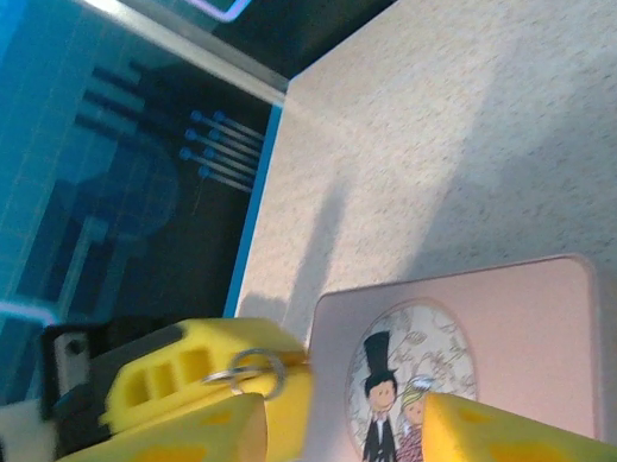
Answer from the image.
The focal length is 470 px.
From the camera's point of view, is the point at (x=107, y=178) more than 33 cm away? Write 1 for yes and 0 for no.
1
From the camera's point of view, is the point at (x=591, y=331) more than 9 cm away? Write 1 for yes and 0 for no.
1
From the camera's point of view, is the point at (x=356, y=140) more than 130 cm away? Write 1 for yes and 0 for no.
0
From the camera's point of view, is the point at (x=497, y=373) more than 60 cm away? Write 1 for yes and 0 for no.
0
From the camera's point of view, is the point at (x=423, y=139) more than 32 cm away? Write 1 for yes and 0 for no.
1
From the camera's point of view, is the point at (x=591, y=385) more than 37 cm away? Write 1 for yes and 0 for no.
0
